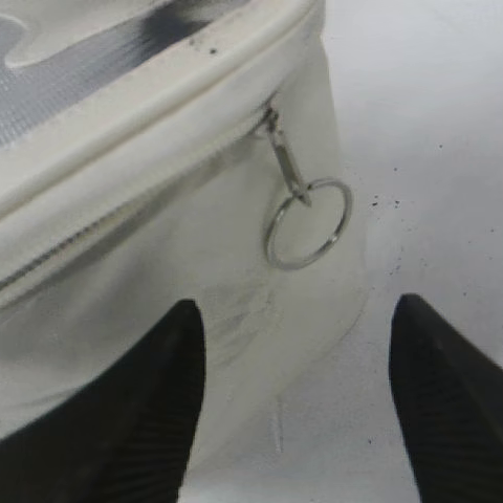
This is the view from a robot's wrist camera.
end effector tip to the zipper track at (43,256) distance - 60 mm
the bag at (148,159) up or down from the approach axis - up
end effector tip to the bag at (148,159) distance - 53 mm
